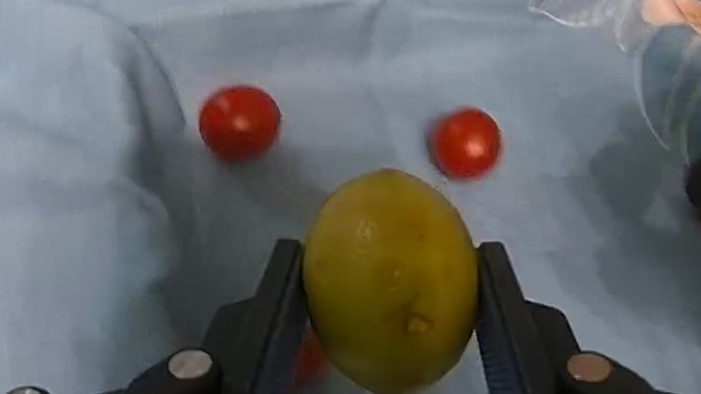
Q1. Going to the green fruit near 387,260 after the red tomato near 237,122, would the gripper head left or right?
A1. Right

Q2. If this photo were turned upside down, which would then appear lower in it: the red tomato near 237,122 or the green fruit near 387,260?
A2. The red tomato

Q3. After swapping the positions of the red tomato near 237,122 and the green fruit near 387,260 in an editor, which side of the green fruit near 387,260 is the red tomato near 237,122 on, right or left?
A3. Right

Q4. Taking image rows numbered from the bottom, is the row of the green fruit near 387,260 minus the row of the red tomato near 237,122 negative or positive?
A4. Negative

